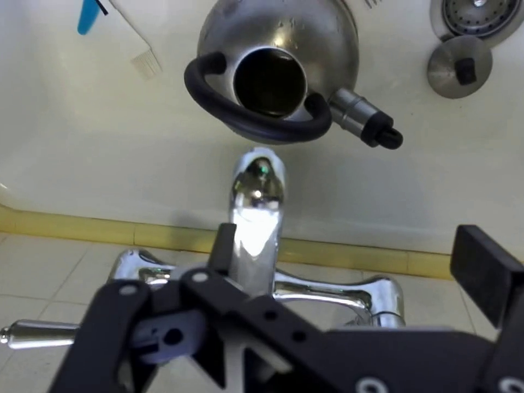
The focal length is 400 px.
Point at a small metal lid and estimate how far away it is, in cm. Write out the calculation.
Position in the image: (446, 70)
Endpoints: (459, 36), (459, 98)
Apparent span = 98 - 36 = 62 px
Actual span ~ 7.2 cm
Depth = focal length * actual span / apparent span = 400 * 7.2 / 62 = 46.5 cm
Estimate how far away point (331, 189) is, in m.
0.521
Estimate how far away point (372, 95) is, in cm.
52.6
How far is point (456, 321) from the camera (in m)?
0.418
